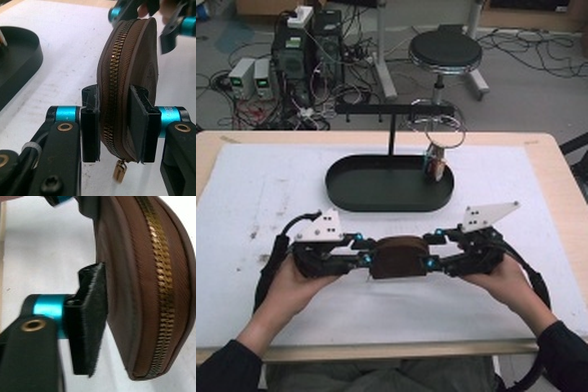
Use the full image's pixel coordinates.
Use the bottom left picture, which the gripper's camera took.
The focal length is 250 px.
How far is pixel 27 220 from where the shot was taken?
1.222 feet

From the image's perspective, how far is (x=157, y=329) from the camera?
111 mm

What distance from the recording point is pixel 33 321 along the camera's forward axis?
0.080 meters

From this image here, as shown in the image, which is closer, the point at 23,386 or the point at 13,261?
the point at 23,386

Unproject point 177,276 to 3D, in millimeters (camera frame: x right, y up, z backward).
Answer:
(36, 8, -108)

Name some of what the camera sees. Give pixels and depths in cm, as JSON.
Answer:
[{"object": "pouch", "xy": [149, 273], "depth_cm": 10.7}]

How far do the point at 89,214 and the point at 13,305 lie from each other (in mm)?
141

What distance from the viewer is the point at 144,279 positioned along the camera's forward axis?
107 mm

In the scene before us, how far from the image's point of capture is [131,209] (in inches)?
4.72

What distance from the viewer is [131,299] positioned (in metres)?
0.114

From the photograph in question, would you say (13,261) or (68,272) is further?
(13,261)

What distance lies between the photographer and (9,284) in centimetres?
28.5

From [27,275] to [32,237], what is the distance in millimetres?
75

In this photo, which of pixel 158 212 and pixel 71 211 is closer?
pixel 158 212

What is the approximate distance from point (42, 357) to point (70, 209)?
13.22 inches

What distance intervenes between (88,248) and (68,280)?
53 mm

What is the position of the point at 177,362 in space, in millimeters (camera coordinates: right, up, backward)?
(60, -51, -177)

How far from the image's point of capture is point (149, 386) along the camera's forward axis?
171 millimetres
